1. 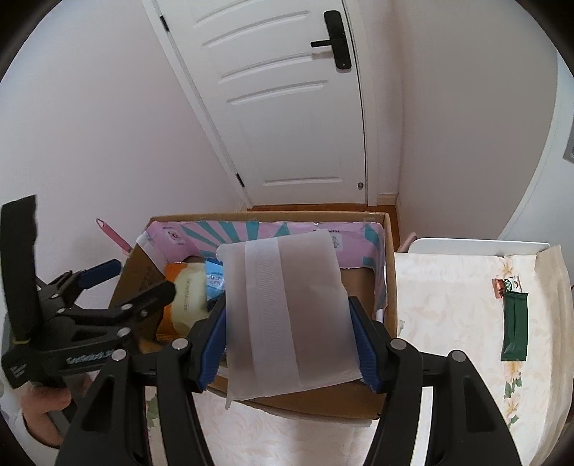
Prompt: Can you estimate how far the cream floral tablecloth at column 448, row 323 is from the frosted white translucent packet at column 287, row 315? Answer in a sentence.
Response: A straight line from the frosted white translucent packet at column 287, row 315 to the cream floral tablecloth at column 448, row 323 would be 22.1 cm long.

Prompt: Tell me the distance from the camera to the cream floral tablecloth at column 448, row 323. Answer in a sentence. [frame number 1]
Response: The distance from the camera to the cream floral tablecloth at column 448, row 323 is 19.4 cm.

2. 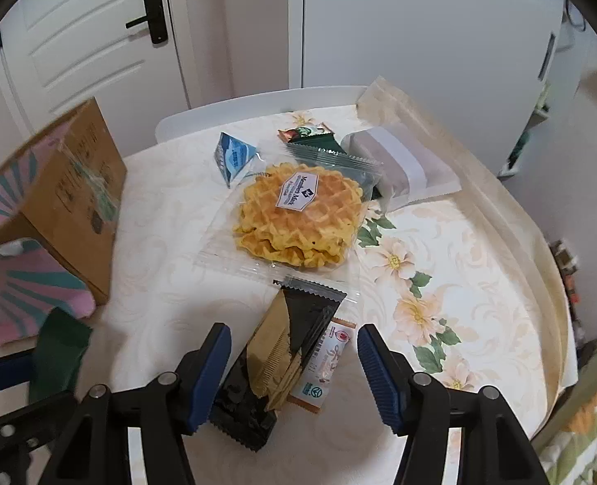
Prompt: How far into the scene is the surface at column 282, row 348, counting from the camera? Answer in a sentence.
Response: From where the picture was taken, the surface at column 282, row 348 is about 12.0 cm away.

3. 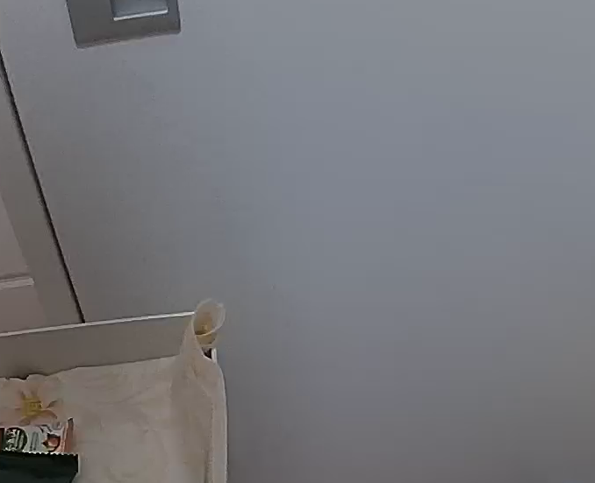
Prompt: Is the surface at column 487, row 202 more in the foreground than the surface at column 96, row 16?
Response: No.

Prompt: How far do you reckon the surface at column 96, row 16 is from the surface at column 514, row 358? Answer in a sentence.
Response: The distance separating the surface at column 96, row 16 and the surface at column 514, row 358 is roughly 37.3 cm.

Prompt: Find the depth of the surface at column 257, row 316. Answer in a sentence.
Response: The distance between the camera and the surface at column 257, row 316 comes out to 32.5 cm.

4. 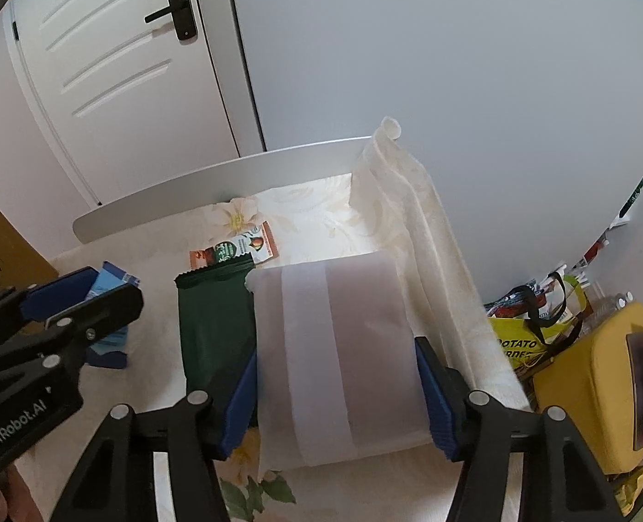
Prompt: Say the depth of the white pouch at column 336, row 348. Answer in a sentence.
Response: The camera sees the white pouch at column 336, row 348 at a depth of 9.6 cm.

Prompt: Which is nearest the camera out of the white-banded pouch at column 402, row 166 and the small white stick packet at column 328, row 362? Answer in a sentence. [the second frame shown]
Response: Of the two, the white-banded pouch at column 402, row 166 and the small white stick packet at column 328, row 362, the one nearest the camera is the small white stick packet.

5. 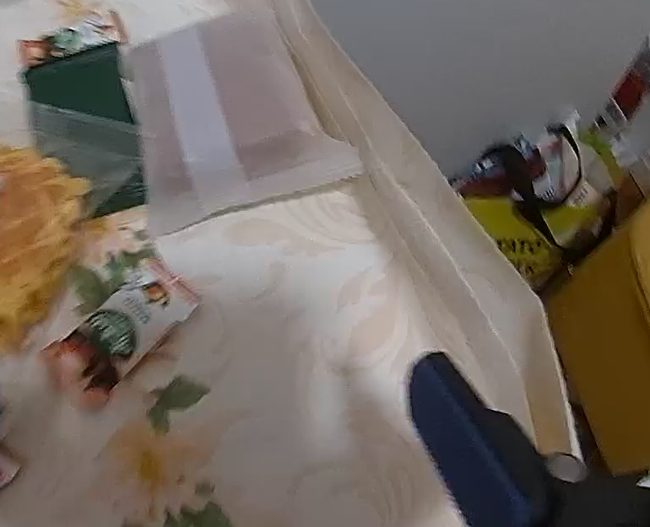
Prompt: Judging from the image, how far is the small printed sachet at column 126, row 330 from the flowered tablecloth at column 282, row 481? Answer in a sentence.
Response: The small printed sachet at column 126, row 330 and the flowered tablecloth at column 282, row 481 are 7.4 cm apart.

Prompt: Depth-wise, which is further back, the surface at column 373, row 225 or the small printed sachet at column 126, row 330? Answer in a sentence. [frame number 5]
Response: In terms of distance to the camera, between the surface at column 373, row 225 and the small printed sachet at column 126, row 330 the larger belongs to the surface at column 373, row 225.

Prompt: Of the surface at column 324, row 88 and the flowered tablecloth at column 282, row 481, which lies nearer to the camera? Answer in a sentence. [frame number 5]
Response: Of the flowered tablecloth at column 282, row 481 and the surface at column 324, row 88, the one nearer the lens is the flowered tablecloth at column 282, row 481.

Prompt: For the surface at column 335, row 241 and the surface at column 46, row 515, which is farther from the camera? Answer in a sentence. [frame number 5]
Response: Seen from the camera, of the surface at column 335, row 241 and the surface at column 46, row 515 the further one is the surface at column 335, row 241.

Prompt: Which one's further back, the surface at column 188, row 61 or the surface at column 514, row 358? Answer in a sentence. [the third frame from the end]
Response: Between the surface at column 188, row 61 and the surface at column 514, row 358, the one lying at greater depth is the surface at column 514, row 358.

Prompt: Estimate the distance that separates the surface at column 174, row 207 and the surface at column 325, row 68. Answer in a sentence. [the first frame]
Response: The segment joining the surface at column 174, row 207 and the surface at column 325, row 68 has a length of 89.5 cm.

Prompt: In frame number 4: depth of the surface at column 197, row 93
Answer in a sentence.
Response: The distance between the camera and the surface at column 197, row 93 comes out to 78.1 cm.

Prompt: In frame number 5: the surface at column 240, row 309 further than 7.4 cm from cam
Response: Yes.

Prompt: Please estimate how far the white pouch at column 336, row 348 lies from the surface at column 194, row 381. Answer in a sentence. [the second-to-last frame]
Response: In the real scene, the white pouch at column 336, row 348 and the surface at column 194, row 381 are separated by 8.3 cm, point to point.

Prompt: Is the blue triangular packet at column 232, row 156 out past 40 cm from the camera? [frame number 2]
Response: No.

